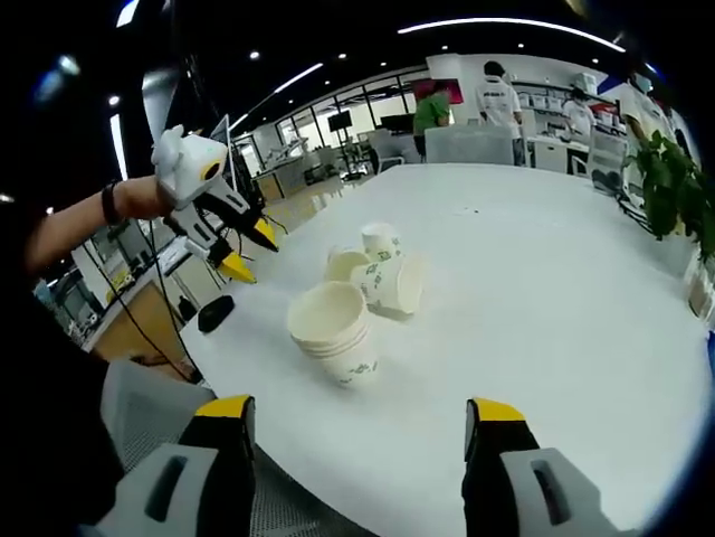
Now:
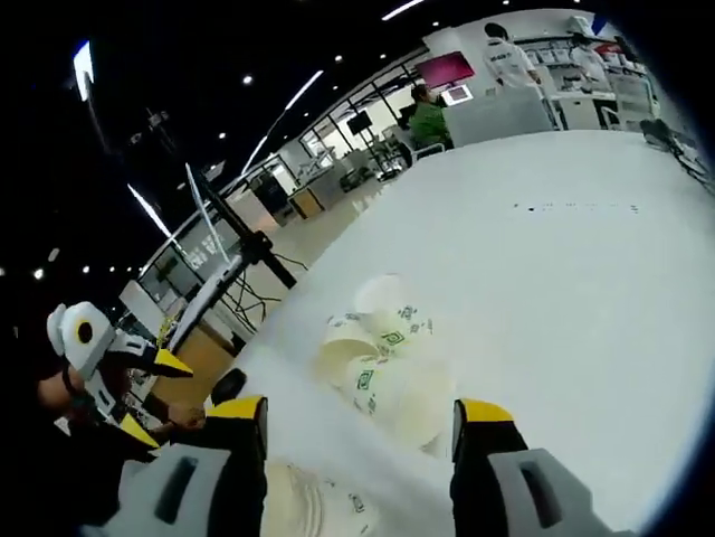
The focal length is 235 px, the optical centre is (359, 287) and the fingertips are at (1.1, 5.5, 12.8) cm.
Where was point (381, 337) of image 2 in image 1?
[377, 254]
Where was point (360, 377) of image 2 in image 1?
[367, 269]
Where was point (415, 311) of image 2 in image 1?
[399, 243]
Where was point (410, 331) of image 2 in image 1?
[395, 254]
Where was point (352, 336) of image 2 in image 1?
[358, 250]
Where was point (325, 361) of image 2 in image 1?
[333, 268]
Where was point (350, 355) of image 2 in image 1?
[354, 263]
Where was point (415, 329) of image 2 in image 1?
[398, 253]
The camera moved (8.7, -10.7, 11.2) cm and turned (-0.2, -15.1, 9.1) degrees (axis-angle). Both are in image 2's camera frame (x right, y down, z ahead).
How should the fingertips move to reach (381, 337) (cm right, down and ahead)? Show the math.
Match in image 1: (377, 254)
Lens distortion: small
With the camera's turn undone = (377, 254) rotated by (0.2, 15.1, -9.1) degrees = (436, 244)
Shift in y = 244 − 337 = -93 px
Pixels from centre = 244 − 287 = -43 px
Depth = (focal length × move down − pixels from centre × move ahead) / shift = (235 × (-10.7) − (-43) × 11.2) / (-93) = (-2514.5 − (-481.6)) / (-93) = -2032.9 / (-93) = 21.9 cm
Right of the camera = (x − centre x) × depth / focal length = (381 − 359) × 21.9 / 235 = 2.1 cm
Down from the camera = (y − centre y) × depth / focal length = (337 − 287) × 21.9 / 235 = 4.7 cm
Offset = (right, down, depth) − fingertips = (2.1, 4.7, 21.9) − (1.1, 5.5, 12.8) = (1.0, -0.8, 9.1) cm
Between the fingers? no
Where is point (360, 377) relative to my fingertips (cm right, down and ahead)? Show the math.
Match in image 1: (367, 269)
Lens distortion: small
With the camera's turn undone = (367, 269) rotated by (0.2, 15.1, -9.1) degrees = (428, 261)
Shift in y = 261 − 377 = -116 px
Pixels from centre = 261 − 287 = -26 px
Depth = (focal length × move down − pixels from centre × move ahead) / shift = (235 × (-10.7) − (-26) × 11.2) / (-116) = (-2514.5 − (-291.2)) / (-116) = -2223.3 / (-116) = 19.2 cm
Right of the camera ≈ 0.1 cm
Down from the camera ≈ 7.7 cm
Offset = (right, down, depth) − fingertips = (0.1, 7.7, 19.2) − (1.1, 5.5, 12.8) = (-1.0, 2.2, 6.4) cm
Between the fingers? no
